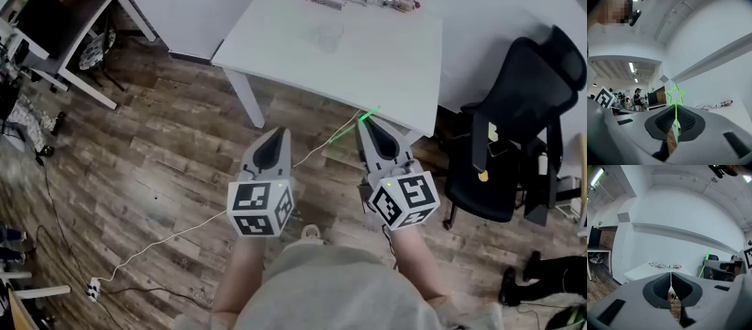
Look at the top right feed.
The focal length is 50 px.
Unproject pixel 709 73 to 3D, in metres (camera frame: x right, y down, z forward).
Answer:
(0.628, -0.141, 0.621)

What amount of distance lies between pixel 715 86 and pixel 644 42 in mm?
2307

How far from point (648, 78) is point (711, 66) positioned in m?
5.679

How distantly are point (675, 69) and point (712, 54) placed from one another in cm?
81.7

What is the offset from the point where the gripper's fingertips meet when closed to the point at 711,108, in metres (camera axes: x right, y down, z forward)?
(0.554, 0.320, 0.366)

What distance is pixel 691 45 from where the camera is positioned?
718 millimetres

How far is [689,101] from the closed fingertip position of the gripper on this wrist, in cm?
102.6

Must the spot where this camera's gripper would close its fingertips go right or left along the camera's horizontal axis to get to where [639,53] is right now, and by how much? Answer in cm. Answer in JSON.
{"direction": "left", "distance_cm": 89.6}

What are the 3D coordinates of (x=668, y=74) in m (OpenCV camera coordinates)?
(-0.026, -0.237, 1.393)

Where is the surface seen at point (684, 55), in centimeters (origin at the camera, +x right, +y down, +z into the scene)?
(29.8, -56.4, 88.6)

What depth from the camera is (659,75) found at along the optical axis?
64.00 inches

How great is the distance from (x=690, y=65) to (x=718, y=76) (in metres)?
0.492

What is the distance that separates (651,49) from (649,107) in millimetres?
1937

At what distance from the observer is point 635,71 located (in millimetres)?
3009

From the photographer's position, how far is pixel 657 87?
2620 mm

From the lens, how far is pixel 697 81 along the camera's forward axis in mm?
812

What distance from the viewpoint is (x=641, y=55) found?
123.0cm

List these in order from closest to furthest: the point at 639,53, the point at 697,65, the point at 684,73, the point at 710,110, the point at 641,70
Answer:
the point at 710,110 → the point at 697,65 → the point at 684,73 → the point at 639,53 → the point at 641,70

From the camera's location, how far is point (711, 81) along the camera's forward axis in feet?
1.915

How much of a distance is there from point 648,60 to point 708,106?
1.813 meters

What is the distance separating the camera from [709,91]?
613mm

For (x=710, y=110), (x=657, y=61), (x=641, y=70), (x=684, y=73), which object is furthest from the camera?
(x=641, y=70)

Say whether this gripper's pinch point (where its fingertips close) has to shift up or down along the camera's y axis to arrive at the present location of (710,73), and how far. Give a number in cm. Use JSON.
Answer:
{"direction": "up", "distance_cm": 19.8}

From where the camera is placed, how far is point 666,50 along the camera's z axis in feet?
5.337

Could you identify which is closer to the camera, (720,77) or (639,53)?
(720,77)

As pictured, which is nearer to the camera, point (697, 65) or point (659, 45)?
point (697, 65)

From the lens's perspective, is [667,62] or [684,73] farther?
[667,62]
